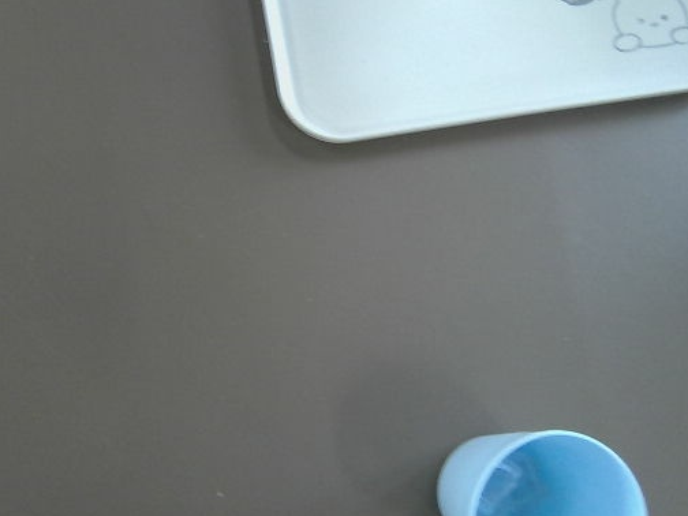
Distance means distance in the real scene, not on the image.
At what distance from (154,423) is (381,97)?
0.220 metres

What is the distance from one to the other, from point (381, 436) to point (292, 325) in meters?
0.075

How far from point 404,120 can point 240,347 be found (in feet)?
0.526

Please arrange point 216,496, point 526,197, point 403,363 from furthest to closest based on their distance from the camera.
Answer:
point 526,197
point 403,363
point 216,496

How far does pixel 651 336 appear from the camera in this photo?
373 millimetres

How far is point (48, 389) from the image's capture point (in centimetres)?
32.1

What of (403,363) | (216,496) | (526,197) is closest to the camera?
(216,496)

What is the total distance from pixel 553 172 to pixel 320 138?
0.143 metres

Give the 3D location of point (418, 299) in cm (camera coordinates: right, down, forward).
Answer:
(4.2, 2.3, 35.7)

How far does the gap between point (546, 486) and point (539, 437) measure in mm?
73

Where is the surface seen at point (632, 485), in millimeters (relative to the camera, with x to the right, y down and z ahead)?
(122, 96, 271)

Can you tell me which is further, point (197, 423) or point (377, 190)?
point (377, 190)

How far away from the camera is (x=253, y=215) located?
352 mm

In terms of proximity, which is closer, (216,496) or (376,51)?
(216,496)

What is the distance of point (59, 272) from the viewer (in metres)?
0.332

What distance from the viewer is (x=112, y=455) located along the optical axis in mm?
321

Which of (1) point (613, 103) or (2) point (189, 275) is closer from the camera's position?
(2) point (189, 275)

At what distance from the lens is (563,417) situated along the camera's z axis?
0.357m

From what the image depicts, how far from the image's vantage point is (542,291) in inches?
14.50

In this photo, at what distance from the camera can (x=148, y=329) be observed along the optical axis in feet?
1.094

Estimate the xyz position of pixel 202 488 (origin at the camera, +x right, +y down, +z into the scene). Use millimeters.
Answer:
(-72, 116, 324)

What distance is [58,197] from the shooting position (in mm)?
338

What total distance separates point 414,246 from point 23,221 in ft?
0.694
